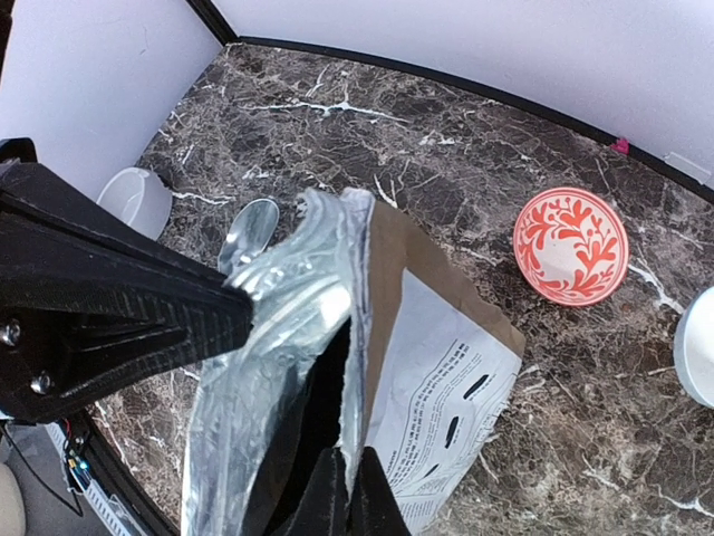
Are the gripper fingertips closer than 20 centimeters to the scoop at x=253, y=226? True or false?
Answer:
False
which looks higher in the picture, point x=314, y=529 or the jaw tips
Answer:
The jaw tips are higher in the picture.
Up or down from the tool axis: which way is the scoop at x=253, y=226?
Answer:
The gripper should go down.
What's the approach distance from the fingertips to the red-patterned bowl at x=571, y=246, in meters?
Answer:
About 0.259 meters.
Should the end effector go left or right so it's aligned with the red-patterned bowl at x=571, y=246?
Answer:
Hmm, right.
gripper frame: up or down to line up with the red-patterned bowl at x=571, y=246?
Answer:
It's down in the gripper's frame.
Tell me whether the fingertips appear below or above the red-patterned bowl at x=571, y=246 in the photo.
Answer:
In the photo, the fingertips are below the red-patterned bowl at x=571, y=246.
